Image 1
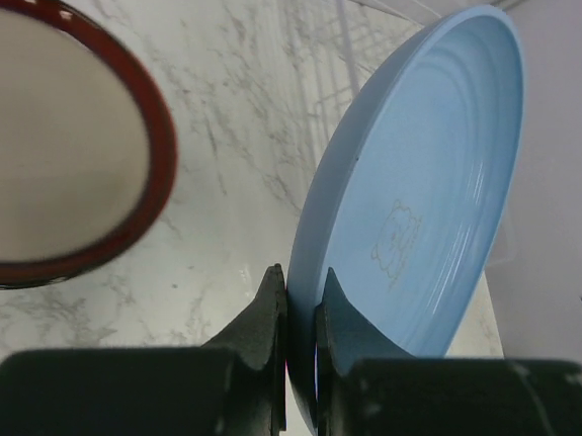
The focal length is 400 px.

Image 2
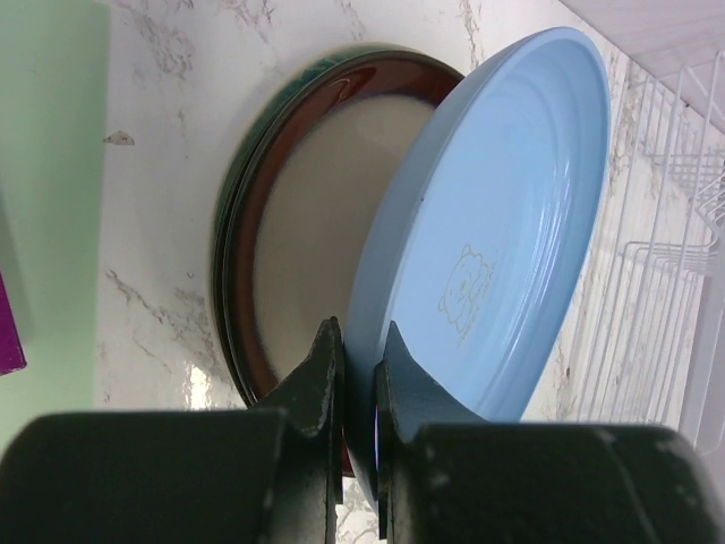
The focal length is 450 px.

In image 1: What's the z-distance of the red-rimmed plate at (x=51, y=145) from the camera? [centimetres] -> 28.9
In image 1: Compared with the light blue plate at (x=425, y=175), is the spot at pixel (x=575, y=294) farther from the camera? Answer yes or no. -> yes
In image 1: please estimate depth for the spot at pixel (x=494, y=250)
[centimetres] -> 78.1
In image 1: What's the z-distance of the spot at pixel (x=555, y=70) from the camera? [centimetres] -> 66.1
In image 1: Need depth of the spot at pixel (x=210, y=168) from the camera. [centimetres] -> 39.9
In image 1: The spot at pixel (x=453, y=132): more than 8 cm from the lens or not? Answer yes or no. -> yes
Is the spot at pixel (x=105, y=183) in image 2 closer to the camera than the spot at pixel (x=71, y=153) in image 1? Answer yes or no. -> yes
